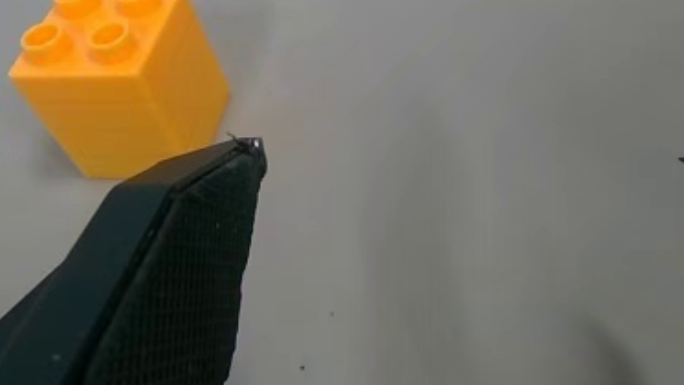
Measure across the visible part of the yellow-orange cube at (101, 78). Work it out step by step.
Physical size ≈ 4.1 cm
Edges: (34, 110), (204, 31)
Size in the image = √((204 - 34)² + (110 - 31)²) = 187 px
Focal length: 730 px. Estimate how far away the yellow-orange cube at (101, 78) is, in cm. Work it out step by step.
Distance from the camera = focal length · physical size / size in the image = 730 · 4.1 / 187 = 16.0 cm
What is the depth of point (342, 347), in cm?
14.4
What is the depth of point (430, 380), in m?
0.137
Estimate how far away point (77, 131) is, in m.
0.167
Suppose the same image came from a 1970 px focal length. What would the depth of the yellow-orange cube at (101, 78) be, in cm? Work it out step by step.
Distance from the camera = focal length · physical size / size in the image = 1970 · 4.1 / 187 = 43.2 cm
